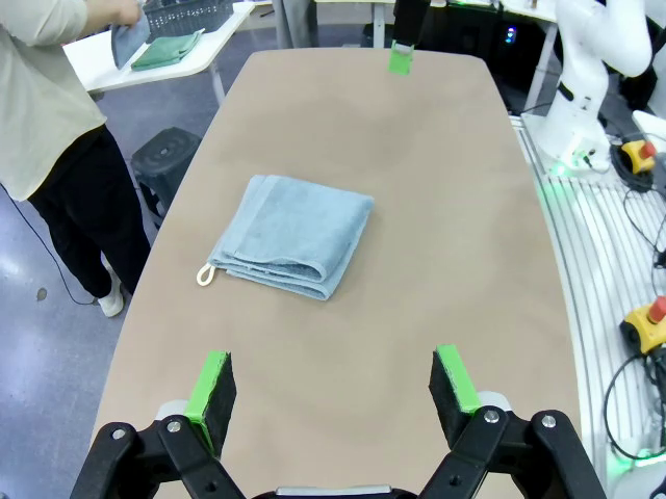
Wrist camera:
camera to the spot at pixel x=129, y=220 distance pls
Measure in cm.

98.1 cm.

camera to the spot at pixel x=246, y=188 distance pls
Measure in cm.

58.6 cm.

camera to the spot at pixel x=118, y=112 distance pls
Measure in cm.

239.1 cm.

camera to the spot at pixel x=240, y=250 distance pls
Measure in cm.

51.4 cm.

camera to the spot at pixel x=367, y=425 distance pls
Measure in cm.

38.0 cm.

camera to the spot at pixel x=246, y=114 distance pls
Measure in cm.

70.8 cm.

